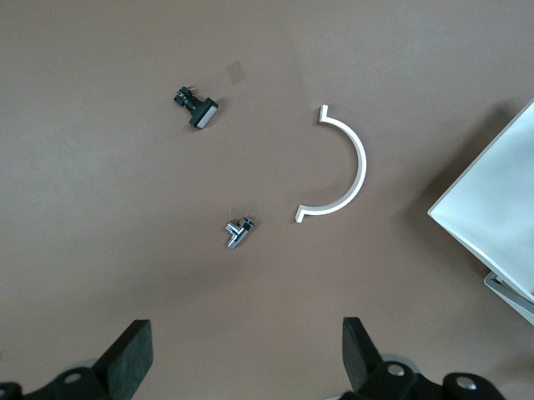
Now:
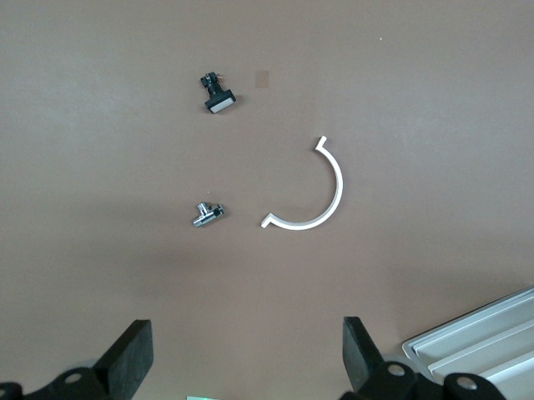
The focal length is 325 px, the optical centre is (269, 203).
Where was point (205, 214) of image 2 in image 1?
[236, 233]
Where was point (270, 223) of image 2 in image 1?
[305, 215]
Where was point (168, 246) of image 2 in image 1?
[213, 277]
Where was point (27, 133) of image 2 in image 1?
[30, 225]
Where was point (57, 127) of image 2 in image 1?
[55, 207]
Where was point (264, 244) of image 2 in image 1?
[307, 238]
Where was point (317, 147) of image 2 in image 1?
[321, 119]
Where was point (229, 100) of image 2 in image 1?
[212, 108]
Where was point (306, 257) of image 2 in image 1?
[354, 233]
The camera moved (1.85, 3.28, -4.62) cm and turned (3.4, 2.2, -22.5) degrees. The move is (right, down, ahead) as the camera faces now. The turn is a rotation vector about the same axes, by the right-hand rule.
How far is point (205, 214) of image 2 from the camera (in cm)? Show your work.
Match in image 1: (236, 233)
Lens distortion: small
Without the rotation = (236, 233) rotated by (-3.4, -2.2, 22.5) degrees = (211, 235)
Disparity in y = 235 - 214 = 21 px
Pixels from centre = 235 - 203 = 32 px
Depth = (focal length * move down - pixels from centre * move ahead) / disparity = (325 * 3.28 - 32 * (-4.62)) / 21 = (1066 - (-147.84)) / 21 = 1213.84 / 21 = 57.8 cm
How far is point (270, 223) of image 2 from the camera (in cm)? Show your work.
Match in image 1: (305, 215)
Lens distortion: small
Without the rotation = (305, 215) rotated by (-3.4, -2.2, 22.5) degrees = (282, 244)
Disparity in y = 244 - 223 = 21 px
Pixels from centre = 244 - 203 = 41 px
Depth = (focal length * move down - pixels from centre * move ahead) / disparity = (325 * 3.28 - 41 * (-4.62)) / 21 = (1066 - (-189.42)) / 21 = 1255.42 / 21 = 59.8 cm
